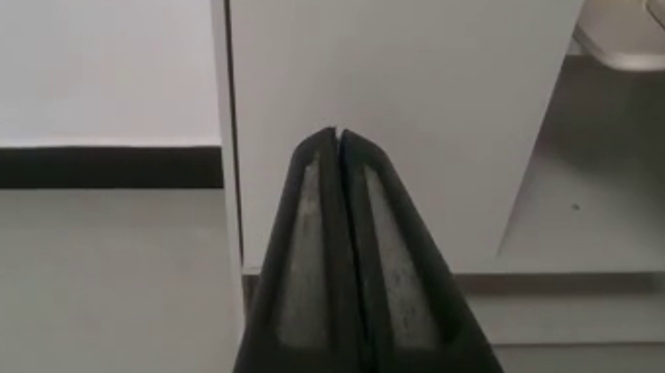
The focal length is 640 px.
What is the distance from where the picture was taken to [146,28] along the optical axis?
2.343 ft

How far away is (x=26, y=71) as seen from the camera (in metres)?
0.738

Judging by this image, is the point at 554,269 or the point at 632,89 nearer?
the point at 554,269

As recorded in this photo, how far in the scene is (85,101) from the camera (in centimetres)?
77.2

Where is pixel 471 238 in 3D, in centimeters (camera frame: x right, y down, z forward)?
(12.3, 4.6, 59.0)

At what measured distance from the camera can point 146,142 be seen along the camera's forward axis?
32.21 inches

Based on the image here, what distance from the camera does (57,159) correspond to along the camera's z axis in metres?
0.818

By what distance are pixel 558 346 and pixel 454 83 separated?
0.396 m

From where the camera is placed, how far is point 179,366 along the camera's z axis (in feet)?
2.227

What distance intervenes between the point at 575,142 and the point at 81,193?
0.628m

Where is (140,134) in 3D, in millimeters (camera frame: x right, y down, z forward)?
(-247, -67, 809)

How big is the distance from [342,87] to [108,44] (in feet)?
1.262

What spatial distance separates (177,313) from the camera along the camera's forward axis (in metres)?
0.725

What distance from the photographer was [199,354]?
2.265 ft

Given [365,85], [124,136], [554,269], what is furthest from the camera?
[124,136]

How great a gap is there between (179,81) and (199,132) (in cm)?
8.0

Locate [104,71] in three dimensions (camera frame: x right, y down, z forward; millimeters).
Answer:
(-272, -136, 747)

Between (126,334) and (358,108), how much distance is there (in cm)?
40.1

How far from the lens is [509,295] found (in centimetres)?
75.6

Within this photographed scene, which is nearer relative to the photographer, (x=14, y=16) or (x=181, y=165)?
(x=14, y=16)

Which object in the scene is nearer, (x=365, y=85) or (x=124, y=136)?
(x=365, y=85)

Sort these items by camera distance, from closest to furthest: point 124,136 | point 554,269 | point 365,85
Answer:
point 365,85, point 554,269, point 124,136

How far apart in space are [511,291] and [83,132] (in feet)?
1.823
